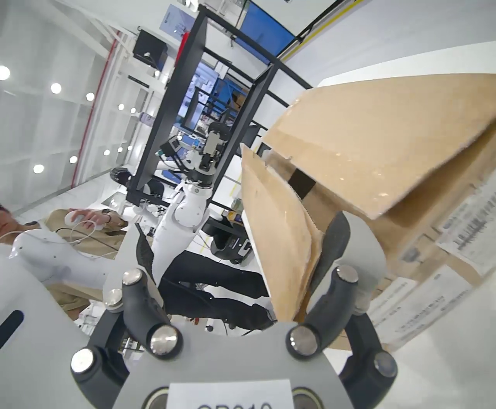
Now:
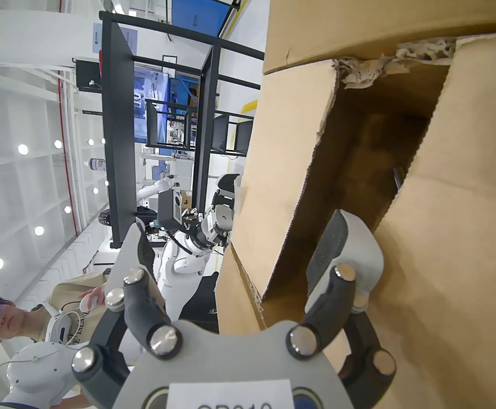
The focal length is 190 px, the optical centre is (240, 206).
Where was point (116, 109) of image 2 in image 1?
[176, 86]
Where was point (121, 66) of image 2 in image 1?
[195, 53]
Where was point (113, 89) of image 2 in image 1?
[182, 70]
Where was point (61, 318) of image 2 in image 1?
[56, 237]
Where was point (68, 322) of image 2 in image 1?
[60, 243]
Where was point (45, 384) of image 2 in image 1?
[39, 271]
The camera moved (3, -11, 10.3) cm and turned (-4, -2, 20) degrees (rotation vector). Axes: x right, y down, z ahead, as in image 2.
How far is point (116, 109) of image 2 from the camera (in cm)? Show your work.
Match in image 1: (176, 86)
Lens distortion: too large to triangulate
Depth by eye ≈ 65.2 cm
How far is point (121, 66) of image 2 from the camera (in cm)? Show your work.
Match in image 1: (195, 53)
Lens distortion: too large to triangulate
Depth by eye ≈ 65.6 cm
